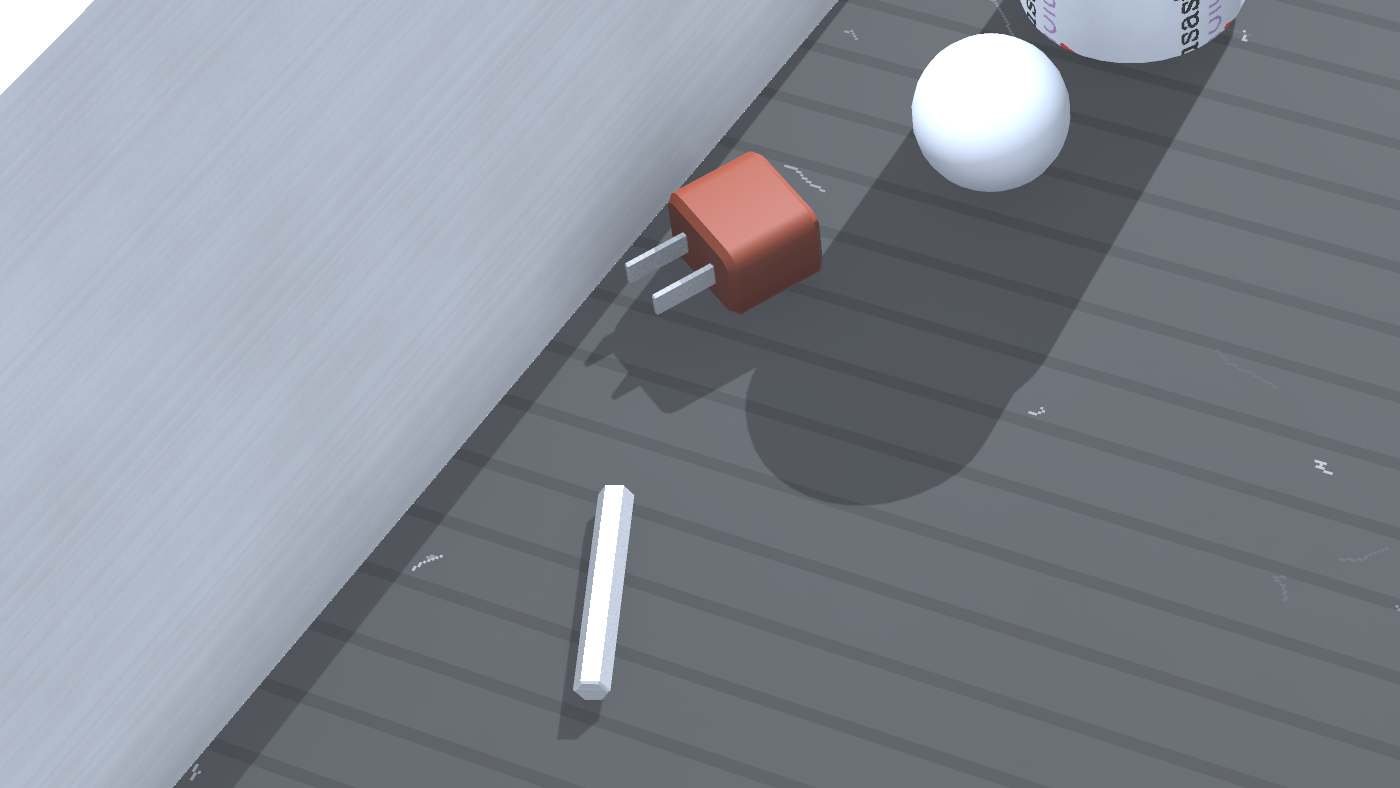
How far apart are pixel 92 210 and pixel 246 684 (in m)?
0.169

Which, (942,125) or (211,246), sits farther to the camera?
(942,125)

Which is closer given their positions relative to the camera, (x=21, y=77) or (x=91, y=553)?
(x=21, y=77)

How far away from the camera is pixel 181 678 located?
2.939ft

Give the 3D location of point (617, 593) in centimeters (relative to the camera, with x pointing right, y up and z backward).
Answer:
(-1.9, -4.7, -92.9)

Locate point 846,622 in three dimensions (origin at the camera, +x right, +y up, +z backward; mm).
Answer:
(34, -53, -925)

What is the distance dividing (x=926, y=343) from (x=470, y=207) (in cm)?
12.5

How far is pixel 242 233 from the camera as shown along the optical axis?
0.842 metres

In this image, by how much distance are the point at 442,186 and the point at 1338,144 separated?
0.793ft

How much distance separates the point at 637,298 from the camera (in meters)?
0.993

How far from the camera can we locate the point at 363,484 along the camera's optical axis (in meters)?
0.933

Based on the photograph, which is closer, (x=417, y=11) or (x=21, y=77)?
(x=21, y=77)

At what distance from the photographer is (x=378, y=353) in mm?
914

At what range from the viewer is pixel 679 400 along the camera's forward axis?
971 mm

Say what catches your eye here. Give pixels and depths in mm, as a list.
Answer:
- ball (991, 112): 974 mm

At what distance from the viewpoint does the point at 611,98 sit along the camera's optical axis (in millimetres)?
963

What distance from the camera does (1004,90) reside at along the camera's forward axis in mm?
975

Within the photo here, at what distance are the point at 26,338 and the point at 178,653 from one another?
0.124 metres
